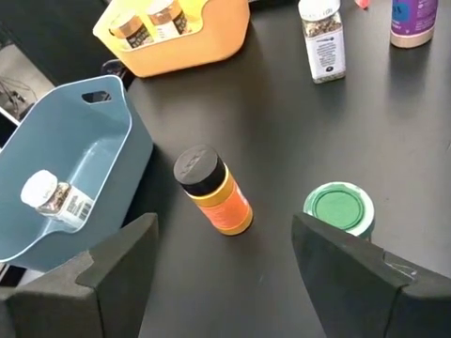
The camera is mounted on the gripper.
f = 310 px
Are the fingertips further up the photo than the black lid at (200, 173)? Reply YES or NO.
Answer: NO.
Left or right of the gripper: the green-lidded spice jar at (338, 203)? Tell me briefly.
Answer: It's right for the green-lidded spice jar at (338, 203).
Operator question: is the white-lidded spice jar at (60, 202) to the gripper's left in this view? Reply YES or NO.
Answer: YES.
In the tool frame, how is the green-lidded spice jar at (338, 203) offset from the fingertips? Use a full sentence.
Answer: Move the gripper 3.4 in right, 1.4 in down and 3.6 in forward.
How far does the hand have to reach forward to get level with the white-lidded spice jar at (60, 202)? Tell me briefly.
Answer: 9.6 in from the fingertips.
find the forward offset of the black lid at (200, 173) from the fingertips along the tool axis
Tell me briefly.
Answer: Around 6.2 in forward.
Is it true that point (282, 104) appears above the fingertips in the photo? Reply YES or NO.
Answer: YES.
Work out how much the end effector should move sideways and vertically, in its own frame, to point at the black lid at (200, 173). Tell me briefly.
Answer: It's 0.3 in left and 1.5 in down.
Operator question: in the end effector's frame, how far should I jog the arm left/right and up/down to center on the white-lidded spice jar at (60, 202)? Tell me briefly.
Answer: You'd move 7.2 in left and 4.3 in down.
